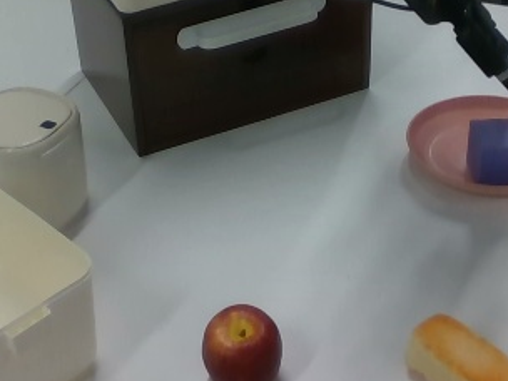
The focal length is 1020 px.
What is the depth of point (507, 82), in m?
1.123
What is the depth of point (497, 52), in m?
1.091
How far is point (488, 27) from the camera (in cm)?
112.4
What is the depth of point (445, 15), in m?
1.117
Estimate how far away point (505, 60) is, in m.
1.094
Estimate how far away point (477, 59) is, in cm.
109.9
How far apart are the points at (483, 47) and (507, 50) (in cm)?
13.6
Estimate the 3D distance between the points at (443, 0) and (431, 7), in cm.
1.5
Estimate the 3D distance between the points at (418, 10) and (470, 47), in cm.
7.3
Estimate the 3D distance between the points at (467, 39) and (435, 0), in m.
0.055
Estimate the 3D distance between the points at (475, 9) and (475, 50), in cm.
8.0
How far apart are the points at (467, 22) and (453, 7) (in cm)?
2.4
